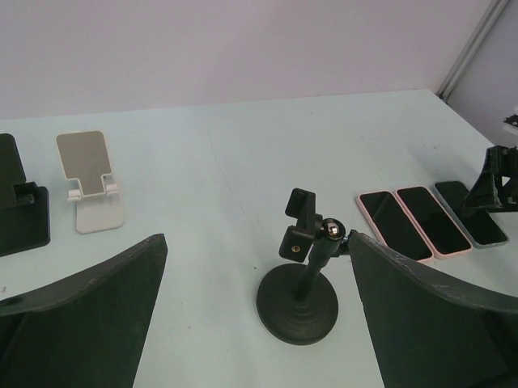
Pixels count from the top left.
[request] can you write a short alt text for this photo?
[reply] a black stand with a round base on a white table, seen between two dark gripper fingers.
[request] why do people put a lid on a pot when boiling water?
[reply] a lid traps the heat so the water boils faster.
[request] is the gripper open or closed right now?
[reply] it's open
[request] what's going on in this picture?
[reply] a gripper is held over a white table that has a black stand with a round base, three flat dark rectangular items lined up on the right, and a black and a beige holder on the left.
[request] How much reach is still needed along the approach axis to get level with the stand seen at 297,304, in meters?
[reply] Approx. 0.075 meters.
